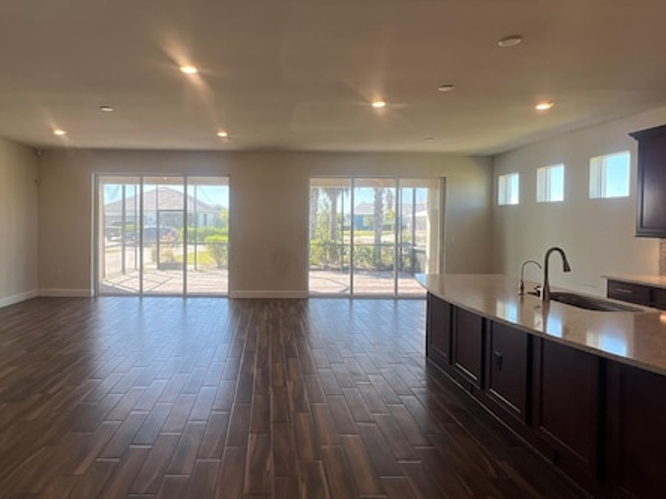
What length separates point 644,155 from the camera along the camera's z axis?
16.8 feet

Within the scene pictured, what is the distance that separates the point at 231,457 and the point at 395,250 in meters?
6.59

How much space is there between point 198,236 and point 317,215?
7.45 feet

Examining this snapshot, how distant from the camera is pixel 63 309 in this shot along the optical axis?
6733 mm

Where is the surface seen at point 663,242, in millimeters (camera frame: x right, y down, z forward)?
(3472, -98, 5347)

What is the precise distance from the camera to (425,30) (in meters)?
2.98

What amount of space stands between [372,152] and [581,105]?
380 cm

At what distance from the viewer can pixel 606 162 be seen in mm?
6199

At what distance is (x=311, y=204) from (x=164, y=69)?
16.8 feet

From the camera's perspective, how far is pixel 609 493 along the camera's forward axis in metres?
2.45

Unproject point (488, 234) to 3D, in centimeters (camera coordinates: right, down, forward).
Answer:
(291, -31, 916)

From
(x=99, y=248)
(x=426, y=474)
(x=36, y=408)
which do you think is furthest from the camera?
(x=99, y=248)

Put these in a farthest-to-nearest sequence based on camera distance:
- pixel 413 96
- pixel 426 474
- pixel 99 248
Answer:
1. pixel 99 248
2. pixel 413 96
3. pixel 426 474

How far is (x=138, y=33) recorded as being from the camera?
2.82 metres

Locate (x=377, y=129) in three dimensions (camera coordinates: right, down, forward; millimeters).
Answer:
(577, -1654, 6285)

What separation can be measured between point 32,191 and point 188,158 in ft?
9.40

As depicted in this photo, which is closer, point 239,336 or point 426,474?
point 426,474

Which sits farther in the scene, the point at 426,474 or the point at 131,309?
the point at 131,309

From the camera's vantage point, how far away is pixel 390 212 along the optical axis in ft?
29.0

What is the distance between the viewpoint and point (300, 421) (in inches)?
127

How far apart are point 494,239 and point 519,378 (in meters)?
6.27

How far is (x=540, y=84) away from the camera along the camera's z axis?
14.1ft

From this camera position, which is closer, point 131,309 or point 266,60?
point 266,60
